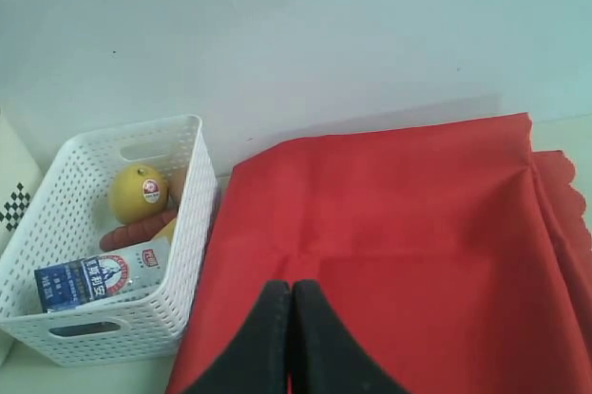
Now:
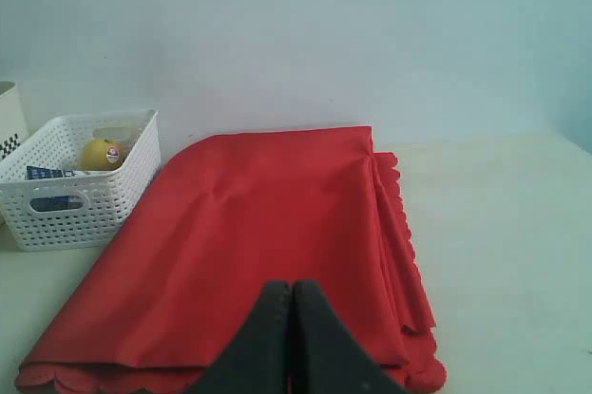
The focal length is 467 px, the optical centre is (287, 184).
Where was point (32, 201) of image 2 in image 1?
[52, 330]
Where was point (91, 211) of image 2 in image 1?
[134, 331]
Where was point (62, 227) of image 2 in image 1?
[100, 347]
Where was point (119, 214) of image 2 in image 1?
[173, 328]
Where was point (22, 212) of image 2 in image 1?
[43, 338]
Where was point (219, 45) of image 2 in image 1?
[281, 12]
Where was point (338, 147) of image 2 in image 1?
[480, 156]
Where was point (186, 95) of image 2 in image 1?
[239, 89]
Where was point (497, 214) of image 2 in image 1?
out of view
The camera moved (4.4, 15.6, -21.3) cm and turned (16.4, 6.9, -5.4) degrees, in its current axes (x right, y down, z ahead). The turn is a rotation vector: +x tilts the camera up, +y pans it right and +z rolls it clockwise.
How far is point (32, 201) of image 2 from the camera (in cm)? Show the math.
Match in image 1: (52, 330)
Lens distortion: small
Corrected for the turn = (52, 330) rotated by (-16.4, -6.9, 5.4) degrees = (-89, 483)
Parallax in y = 483 - 201 = 282 px
Pixels from centre = 483 - 184 = 299 px
Depth = (focal length * move down - pixels from centre * move ahead) / parallax = (467 * 15.6 - 299 * (-21.3)) / 282 = (7285.2 - (-6368.7)) / 282 = 13653.9 / 282 = 48.4 cm
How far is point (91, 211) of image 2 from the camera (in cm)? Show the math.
Match in image 1: (134, 331)
Lens distortion: small
Corrected for the turn = (134, 331) rotated by (-16.4, -6.9, 5.4) degrees = (17, 489)
Parallax in y = 489 - 211 = 278 px
Pixels from centre = 489 - 184 = 305 px
Depth = (focal length * move down - pixels from centre * move ahead) / parallax = (467 * 15.6 - 305 * (-21.3)) / 278 = (7285.2 - (-6496.5)) / 278 = 13781.7 / 278 = 49.6 cm
